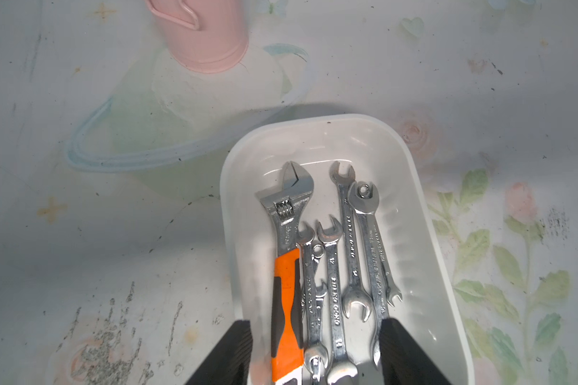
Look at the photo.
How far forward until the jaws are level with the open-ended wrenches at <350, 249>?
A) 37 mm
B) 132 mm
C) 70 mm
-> B
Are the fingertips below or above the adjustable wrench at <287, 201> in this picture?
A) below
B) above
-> A
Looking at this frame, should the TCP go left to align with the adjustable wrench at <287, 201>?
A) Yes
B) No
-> A
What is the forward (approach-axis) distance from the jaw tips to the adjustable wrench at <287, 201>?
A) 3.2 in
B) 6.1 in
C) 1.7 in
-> B
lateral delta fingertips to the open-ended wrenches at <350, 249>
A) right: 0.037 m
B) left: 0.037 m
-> A
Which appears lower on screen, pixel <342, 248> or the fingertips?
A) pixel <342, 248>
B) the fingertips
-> B
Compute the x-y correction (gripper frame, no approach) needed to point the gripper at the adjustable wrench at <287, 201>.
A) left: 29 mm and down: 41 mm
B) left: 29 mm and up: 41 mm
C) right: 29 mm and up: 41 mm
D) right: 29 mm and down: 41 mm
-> A
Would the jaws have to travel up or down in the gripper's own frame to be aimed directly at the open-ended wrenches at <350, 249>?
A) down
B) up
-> A
